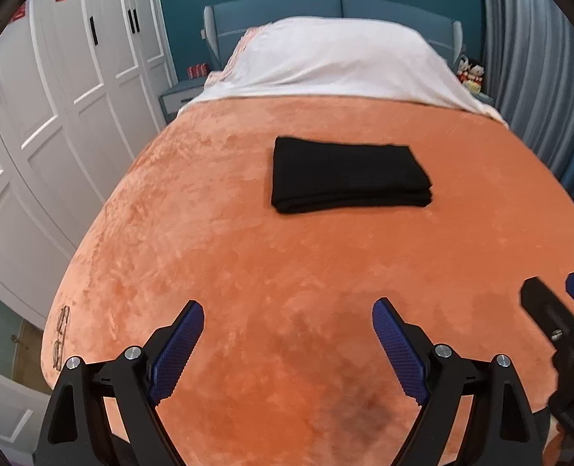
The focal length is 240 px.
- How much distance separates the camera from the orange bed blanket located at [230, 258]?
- I'd estimate 38 centimetres.
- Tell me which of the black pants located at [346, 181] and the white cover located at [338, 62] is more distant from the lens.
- Farther: the white cover
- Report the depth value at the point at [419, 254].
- It's about 35 centimetres away.
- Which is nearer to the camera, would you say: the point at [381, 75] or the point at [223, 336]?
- The point at [223, 336], it seems.
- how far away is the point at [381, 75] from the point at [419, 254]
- Roughly 90 centimetres in a straight line.
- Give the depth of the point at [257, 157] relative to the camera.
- Maybe 58 centimetres.
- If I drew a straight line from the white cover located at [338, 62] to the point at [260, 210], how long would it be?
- 86 centimetres or so.
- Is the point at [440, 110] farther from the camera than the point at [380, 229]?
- yes
